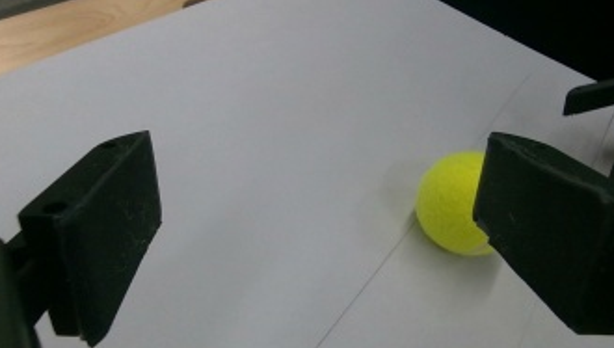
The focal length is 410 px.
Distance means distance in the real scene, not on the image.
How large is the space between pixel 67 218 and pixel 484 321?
0.826ft

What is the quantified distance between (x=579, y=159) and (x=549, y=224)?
36.4 cm

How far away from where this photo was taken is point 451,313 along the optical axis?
0.25 m

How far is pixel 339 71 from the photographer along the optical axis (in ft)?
1.28

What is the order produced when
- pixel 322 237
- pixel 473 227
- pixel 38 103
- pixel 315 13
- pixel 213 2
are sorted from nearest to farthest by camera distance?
pixel 473 227 → pixel 322 237 → pixel 38 103 → pixel 213 2 → pixel 315 13

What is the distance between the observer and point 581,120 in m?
0.43

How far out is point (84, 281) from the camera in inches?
2.73

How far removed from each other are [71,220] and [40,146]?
0.24 metres

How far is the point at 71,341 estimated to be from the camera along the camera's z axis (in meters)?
0.19

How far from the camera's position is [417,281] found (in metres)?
0.26

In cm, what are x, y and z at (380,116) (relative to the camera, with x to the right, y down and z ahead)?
(6.4, -5.0, 35.9)

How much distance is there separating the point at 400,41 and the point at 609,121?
233 millimetres

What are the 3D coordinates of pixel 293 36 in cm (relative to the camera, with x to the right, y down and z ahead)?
(-1.5, -13.9, 41.4)

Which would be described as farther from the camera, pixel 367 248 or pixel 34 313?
pixel 367 248

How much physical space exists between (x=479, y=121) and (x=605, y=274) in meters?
0.34

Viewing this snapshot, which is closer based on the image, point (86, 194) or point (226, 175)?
point (86, 194)

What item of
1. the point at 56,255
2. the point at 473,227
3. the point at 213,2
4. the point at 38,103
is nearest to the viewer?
the point at 56,255

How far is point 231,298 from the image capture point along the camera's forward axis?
0.22 metres

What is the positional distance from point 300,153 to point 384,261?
0.10 metres

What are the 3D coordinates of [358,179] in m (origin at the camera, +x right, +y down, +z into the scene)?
(0.038, 0.004, 0.303)

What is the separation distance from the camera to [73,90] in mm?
303

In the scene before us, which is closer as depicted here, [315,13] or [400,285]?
[400,285]

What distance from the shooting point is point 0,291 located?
5.5 centimetres
